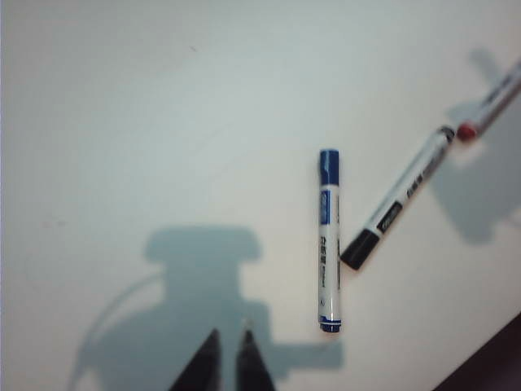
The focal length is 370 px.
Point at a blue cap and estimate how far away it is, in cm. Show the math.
Location: (328, 155)
Edge pixels: (329, 149), (329, 183)
Apparent size = 183 - 149 = 34 px
Physical size ≈ 2.9 cm
Distance from the camera = focal length · physical size / apparent size = 370 · 2.9 / 34 = 31.6 cm
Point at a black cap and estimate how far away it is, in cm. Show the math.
Location: (361, 248)
Edge pixels: (347, 265), (371, 232)
Apparent size = √((371 - 347)² + (265 - 232)²) = 41 px
Physical size ≈ 3.2 cm
Distance from the camera = focal length · physical size / apparent size = 370 · 3.2 / 41 = 28.9 cm
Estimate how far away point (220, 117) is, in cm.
32.9
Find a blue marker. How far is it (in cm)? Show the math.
Location: (330, 321)
Edge pixels: (329, 150), (329, 331)
Apparent size = 331 - 150 = 181 px
Physical size ≈ 14.2 cm
Distance from the camera = focal length · physical size / apparent size = 370 · 14.2 / 181 = 29.0 cm
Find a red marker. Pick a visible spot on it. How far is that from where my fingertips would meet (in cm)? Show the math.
Where the fingertips would meet: at (231, 344), depth ≈ 9.5 cm
Red marker: at (498, 99), depth ≈ 31.6 cm
Ahead = object depth - fingertip depth = 31.6 - 9.5 = 22.1 cm
Right of the fingertips ≈ 20.6 cm
Down from the fingertips ≈ -12.0 cm
Distance = √(ahead² + right² + down²) = √(22.1² + 20.6² + (-12.0)²) = 32.5 cm
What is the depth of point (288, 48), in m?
0.346
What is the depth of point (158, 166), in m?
0.318
